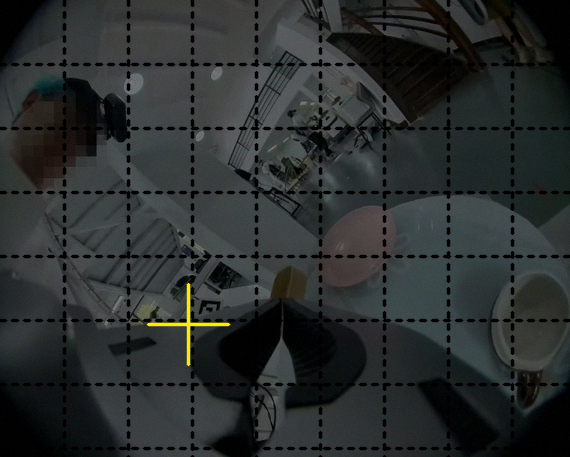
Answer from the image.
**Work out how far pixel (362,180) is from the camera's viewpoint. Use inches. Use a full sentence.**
The estimated depth of pixel (362,180) from the camera is 62.1 inches.

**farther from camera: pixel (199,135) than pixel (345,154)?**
Yes.

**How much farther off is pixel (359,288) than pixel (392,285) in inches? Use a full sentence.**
The offset in depth of pixel (359,288) relative to pixel (392,285) is 2.4 inches.

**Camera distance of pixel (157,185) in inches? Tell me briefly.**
The camera is separated from pixel (157,185) by 13.3 inches.

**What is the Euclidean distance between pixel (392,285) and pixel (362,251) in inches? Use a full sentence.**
In the real scene, pixel (392,285) and pixel (362,251) are separated by 5.1 inches, point to point.

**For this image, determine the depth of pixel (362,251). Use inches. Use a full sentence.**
From the viewpoint of this photo, pixel (362,251) is 14.0 inches away.

